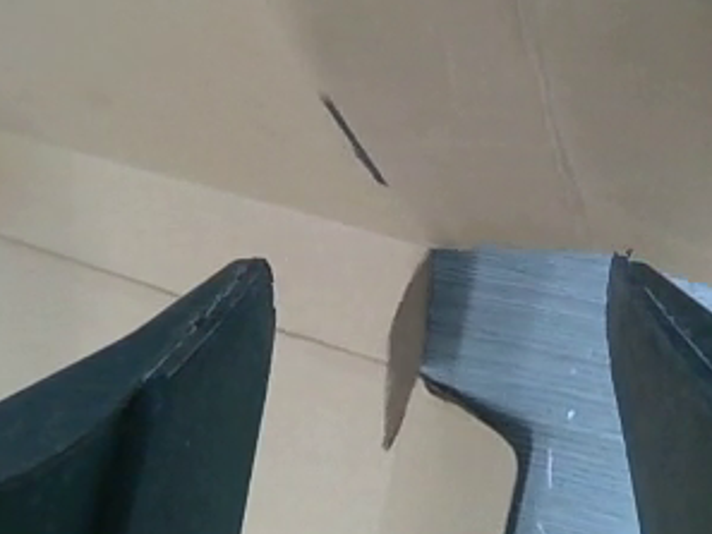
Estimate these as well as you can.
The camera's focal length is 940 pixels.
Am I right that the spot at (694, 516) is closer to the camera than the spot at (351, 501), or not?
yes

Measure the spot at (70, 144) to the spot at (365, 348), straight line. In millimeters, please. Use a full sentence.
The 3D distance between the spot at (70, 144) and the spot at (365, 348) comes to 172mm.

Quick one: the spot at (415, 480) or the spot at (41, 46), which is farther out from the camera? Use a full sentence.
Between the spot at (41, 46) and the spot at (415, 480), the more distant from the lens is the spot at (415, 480).

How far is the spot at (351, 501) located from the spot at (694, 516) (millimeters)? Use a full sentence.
Measured in 3D, the distance from the spot at (351, 501) to the spot at (694, 516) is 339mm.

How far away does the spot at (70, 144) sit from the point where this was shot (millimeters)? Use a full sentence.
From the viewpoint of this photo, the spot at (70, 144) is 455mm away.

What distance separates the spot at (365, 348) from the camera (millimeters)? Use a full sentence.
In camera coordinates, the spot at (365, 348) has a depth of 412mm.

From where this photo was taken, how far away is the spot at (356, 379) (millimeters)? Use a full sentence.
The image puts the spot at (356, 379) at a depth of 417mm.

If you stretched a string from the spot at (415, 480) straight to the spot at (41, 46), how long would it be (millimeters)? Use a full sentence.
From the spot at (415, 480) to the spot at (41, 46) it is 229mm.

